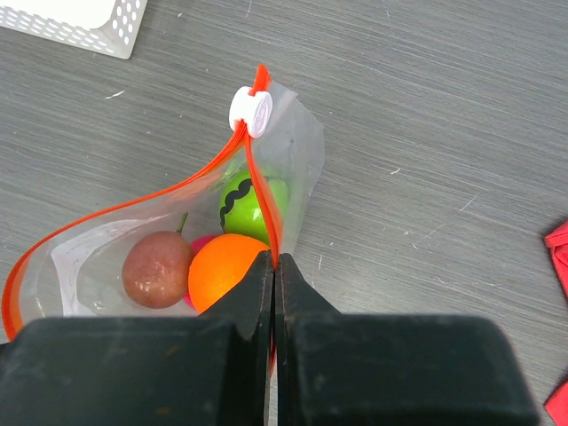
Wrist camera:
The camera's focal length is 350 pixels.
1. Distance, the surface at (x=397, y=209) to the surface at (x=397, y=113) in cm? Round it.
Close to 11 cm.
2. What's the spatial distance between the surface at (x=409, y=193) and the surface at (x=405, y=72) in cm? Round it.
Straight line: 14 cm.
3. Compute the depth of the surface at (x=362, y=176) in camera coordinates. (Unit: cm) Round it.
Looks like 40 cm.
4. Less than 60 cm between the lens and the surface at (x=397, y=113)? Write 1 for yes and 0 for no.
1
